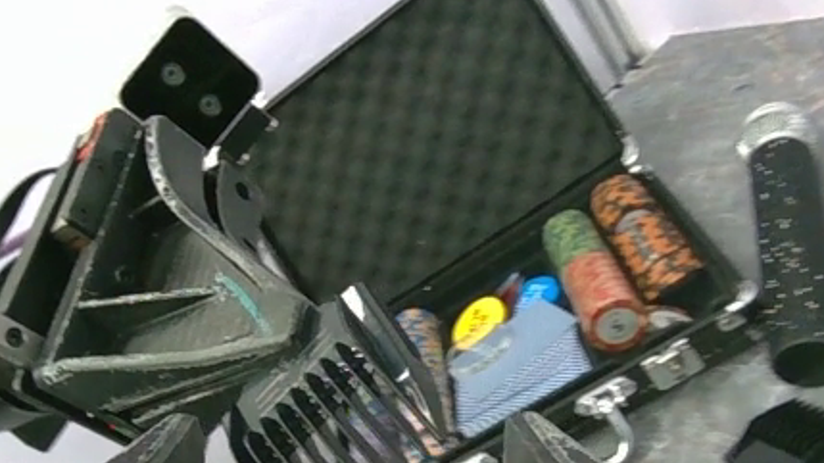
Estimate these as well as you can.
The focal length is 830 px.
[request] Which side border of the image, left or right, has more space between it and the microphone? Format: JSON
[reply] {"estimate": "left"}
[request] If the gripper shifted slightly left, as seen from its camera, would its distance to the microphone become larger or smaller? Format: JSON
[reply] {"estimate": "larger"}
